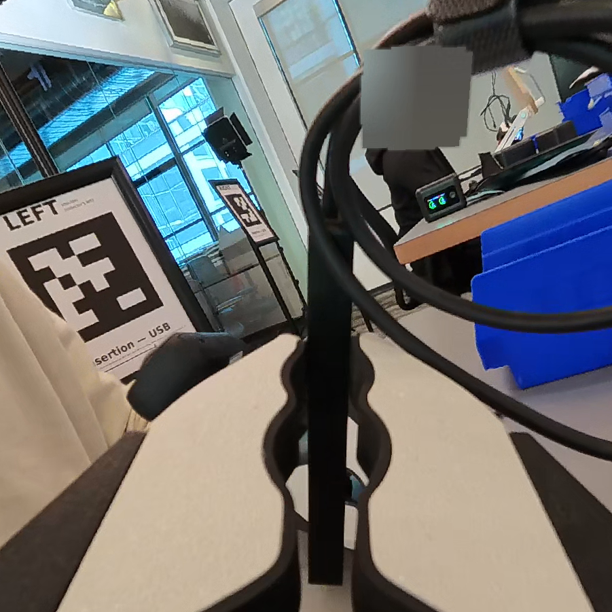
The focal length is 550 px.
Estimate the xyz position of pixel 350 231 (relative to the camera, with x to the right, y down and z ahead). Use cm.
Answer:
(0.9, -1.4, 11.4)

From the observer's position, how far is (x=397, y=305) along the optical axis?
5.560ft

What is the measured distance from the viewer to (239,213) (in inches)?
87.38

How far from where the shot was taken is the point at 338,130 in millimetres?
106

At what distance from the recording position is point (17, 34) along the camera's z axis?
10.411 ft

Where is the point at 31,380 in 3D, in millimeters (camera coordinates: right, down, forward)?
(-206, 59, 420)

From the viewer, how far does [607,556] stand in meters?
0.067

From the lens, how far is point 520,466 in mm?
83

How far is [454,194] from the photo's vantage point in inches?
37.32

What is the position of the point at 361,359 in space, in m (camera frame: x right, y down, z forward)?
(0.012, 0.012, 0.117)

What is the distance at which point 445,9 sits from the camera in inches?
3.53

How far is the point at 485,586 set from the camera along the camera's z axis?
2.51 inches
